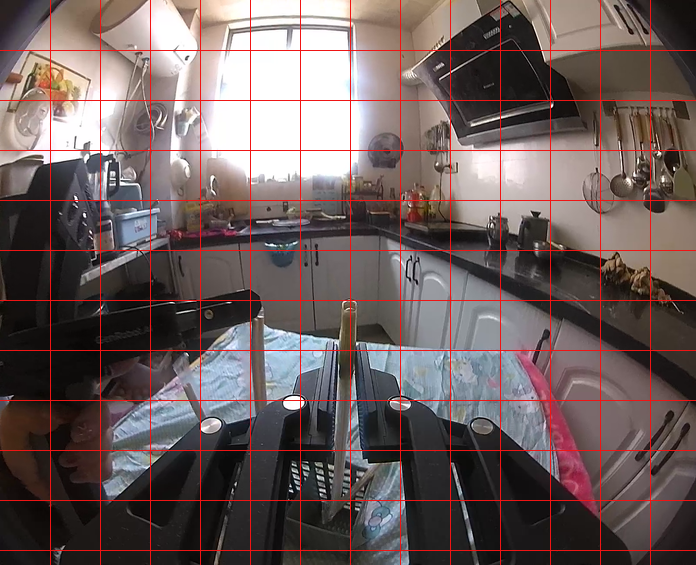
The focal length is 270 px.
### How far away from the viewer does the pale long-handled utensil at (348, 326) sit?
11.0 cm

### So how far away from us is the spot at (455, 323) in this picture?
90.5 cm

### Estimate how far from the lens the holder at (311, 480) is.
20.8 cm

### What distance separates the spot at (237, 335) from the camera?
65.7 cm

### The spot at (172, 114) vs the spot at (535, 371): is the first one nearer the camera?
nope

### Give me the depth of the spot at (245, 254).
142.4 cm

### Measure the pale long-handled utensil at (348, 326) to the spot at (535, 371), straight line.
59.3 cm

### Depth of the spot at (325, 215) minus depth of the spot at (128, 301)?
76.7 cm

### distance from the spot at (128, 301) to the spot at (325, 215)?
141.5 cm

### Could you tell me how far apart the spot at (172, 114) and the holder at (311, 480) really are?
204.9 cm

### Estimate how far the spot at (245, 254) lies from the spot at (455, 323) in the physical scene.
113.6 cm

